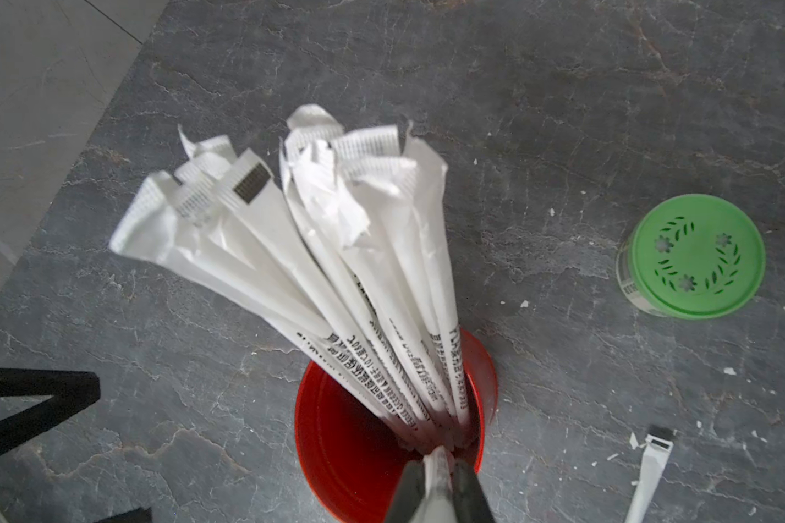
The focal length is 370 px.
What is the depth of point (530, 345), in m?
0.27
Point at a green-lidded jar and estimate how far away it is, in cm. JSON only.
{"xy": [692, 251], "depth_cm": 21.1}
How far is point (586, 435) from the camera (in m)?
0.25
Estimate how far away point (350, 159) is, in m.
0.08
